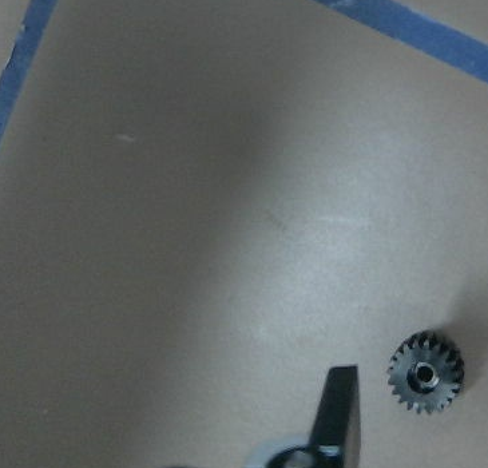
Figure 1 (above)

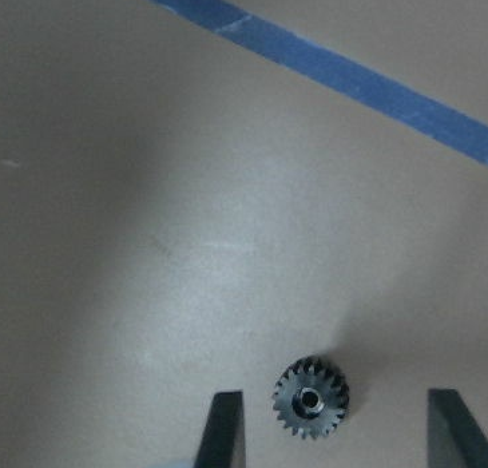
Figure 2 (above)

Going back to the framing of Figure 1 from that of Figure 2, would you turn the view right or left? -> left
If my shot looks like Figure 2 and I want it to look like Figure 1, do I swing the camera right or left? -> left
